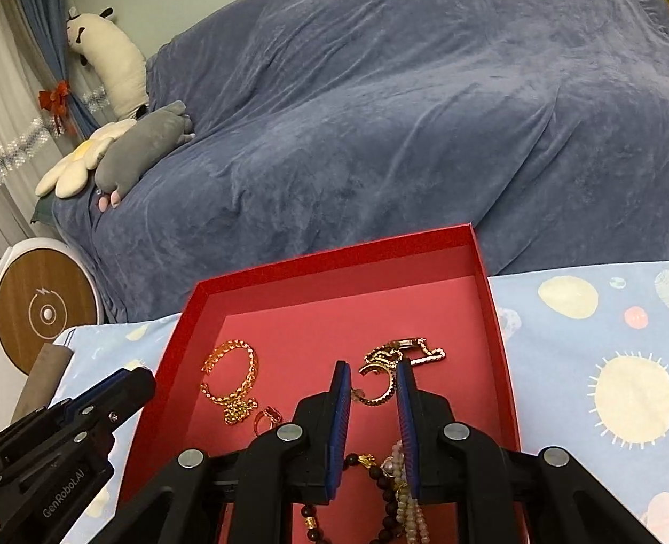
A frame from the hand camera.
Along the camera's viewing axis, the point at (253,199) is 71.0 cm out.
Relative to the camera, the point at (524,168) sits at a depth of 51.8 cm.
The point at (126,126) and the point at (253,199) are 87.0 cm apart.
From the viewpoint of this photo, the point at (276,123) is 78.6 cm away.
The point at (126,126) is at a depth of 104.7 cm.
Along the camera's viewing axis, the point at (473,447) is 6.7 cm out.
